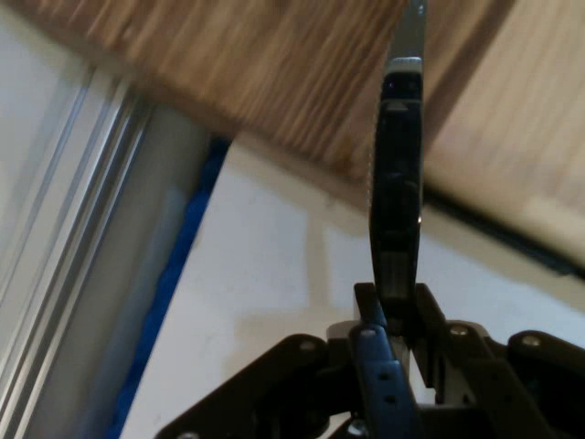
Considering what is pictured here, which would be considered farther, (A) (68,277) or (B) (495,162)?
(A) (68,277)

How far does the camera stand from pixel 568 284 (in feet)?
1.32

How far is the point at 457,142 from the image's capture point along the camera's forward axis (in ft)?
1.08

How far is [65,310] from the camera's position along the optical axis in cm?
52.3

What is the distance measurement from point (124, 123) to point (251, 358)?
0.802 feet

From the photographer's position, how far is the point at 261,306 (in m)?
0.46

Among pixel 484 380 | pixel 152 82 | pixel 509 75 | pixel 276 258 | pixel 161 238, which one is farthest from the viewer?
pixel 161 238

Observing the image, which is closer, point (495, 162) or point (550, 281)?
point (495, 162)

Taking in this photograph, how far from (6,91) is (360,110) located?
1.301ft

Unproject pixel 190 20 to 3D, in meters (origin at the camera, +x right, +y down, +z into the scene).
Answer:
(-0.068, -0.133, 0.372)

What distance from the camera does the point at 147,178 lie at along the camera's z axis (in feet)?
1.71

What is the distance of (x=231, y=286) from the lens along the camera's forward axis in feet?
1.53

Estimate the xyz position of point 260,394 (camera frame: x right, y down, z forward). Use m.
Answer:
(-0.007, 0.036, 0.114)

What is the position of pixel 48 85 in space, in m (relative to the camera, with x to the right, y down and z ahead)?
(-0.237, -0.130, 0.542)

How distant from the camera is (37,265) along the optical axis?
512 millimetres

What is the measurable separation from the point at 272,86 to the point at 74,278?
0.948 ft

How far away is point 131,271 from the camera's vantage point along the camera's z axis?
538 mm

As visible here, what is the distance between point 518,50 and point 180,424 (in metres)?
0.30

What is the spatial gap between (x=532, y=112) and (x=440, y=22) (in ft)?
0.25

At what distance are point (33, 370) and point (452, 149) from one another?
423 mm

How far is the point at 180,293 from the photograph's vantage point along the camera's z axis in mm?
478

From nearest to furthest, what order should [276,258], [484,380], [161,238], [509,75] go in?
[484,380] < [509,75] < [276,258] < [161,238]

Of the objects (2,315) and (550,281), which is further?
(2,315)
